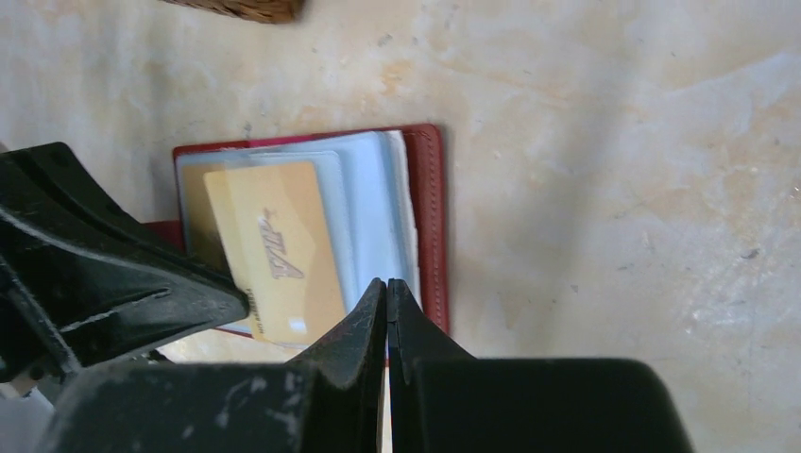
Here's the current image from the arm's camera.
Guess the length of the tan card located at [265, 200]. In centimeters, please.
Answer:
8.5
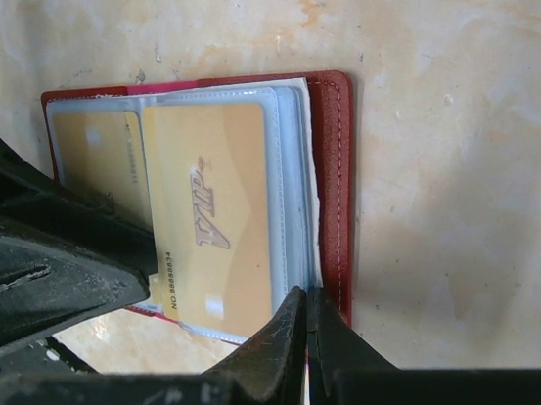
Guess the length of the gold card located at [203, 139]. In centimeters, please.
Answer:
8.6
